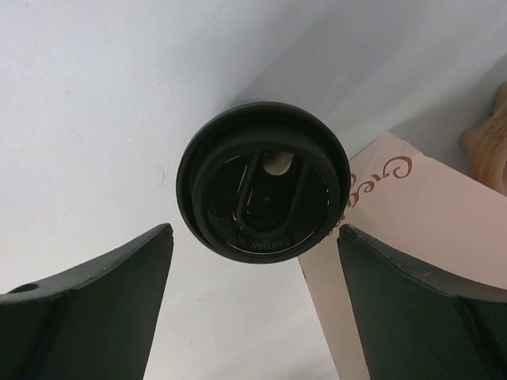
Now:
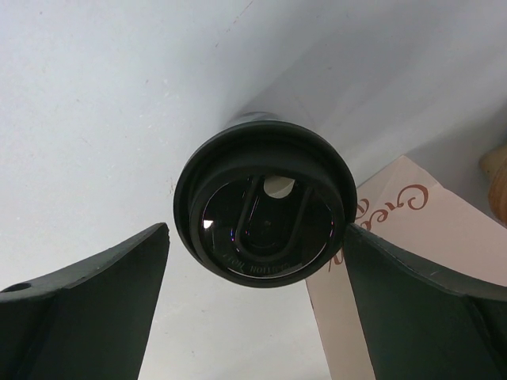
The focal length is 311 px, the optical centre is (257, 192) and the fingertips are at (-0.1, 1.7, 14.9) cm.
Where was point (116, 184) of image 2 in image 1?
[108, 176]
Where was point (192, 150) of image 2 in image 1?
[191, 135]
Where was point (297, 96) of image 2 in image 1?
[286, 82]
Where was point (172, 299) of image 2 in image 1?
[168, 290]
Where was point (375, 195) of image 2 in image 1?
[361, 169]
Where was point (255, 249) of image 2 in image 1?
[256, 226]
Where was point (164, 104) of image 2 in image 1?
[153, 93]
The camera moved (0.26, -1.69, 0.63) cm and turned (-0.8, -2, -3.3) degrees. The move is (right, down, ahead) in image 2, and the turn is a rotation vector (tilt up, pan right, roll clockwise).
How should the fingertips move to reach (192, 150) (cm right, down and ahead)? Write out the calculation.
Same point in image 1: (191, 135)
Lens distortion: small
Corrected for the turn = (191, 135) rotated by (0.8, 2, 3.3) degrees = (206, 128)
Parallax in y = 128 - 150 = -22 px
Pixels from centre = 128 - 192 = -64 px
Depth = (focal length * move down - pixels from centre * move ahead) / parallax = (311 * (-1.69) - (-64) * 0.63) / (-22) = (-525.59 - (-40.32)) / (-22) = -485.27 / (-22) = 22.1 cm
Right of the camera = (x - centre x) * depth / focal length = (192 - 257) * 22.1 / 311 = -4.6 cm
Down from the camera = (y - centre y) * depth / focal length = (150 - 192) * 22.1 / 311 = -3.0 cm
From the fingertips = (right, down, depth) - fingertips = (-4.6, -3.0, 22.1) - (-0.1, 1.7, 14.9) = (-4.5, -4.7, 7.2) cm
Would the fingertips close on that exact spot? no
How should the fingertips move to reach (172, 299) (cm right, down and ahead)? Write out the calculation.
Same point in image 1: (168, 290)
Lens distortion: small
Corrected for the turn = (168, 290) rotated by (0.8, 2, 3.3) degrees = (175, 279)
Parallax in y = 279 - 299 = -20 px
Pixels from centre = 279 - 192 = 87 px
Depth = (focal length * move down - pixels from centre * move ahead) / parallax = (311 * (-1.69) - 87 * 0.63) / (-20) = (-525.59 - 54.81) / (-20) = -580.4 / (-20) = 29.0 cm
Right of the camera = (x - centre x) * depth / focal length = (172 - 257) * 29.0 / 311 = -7.9 cm
Down from the camera = (y - centre y) * depth / focal length = (299 - 192) * 29.0 / 311 = 10.0 cm
From the fingertips = (right, down, depth) - fingertips = (-7.9, 10.0, 29.0) - (-0.1, 1.7, 14.9) = (-7.8, 8.3, 14.1) cm
Would the fingertips close on that exact spot? no
